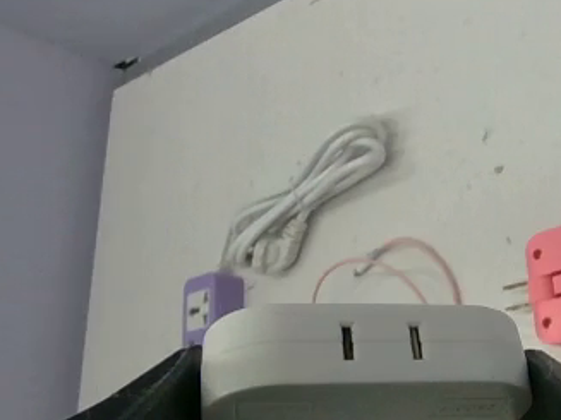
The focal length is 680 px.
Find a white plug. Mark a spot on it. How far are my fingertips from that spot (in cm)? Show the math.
Where the fingertips would meet: at (364, 368), depth ≈ 14.9 cm
White plug: at (313, 388), depth ≈ 12.1 cm
Forward = object depth − fingertip depth = 12.1 − 14.9 = -2.8 cm
Right of the fingertips ≈ -0.9 cm
Down from the fingertips ≈ 0.0 cm
Total distance = √(forward² + right² + down²) = √((-2.8)² + (-0.9)² + 0.0²) = 2.9 cm
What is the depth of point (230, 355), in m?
0.123
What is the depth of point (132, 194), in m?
0.760
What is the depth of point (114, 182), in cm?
79.6
